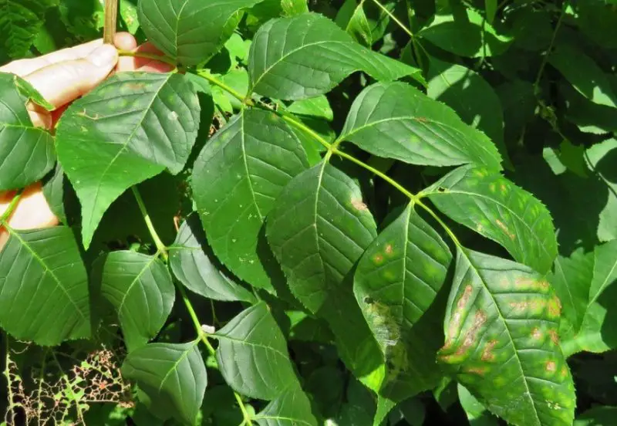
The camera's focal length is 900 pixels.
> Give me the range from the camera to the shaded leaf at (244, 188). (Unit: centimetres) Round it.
about 55 cm
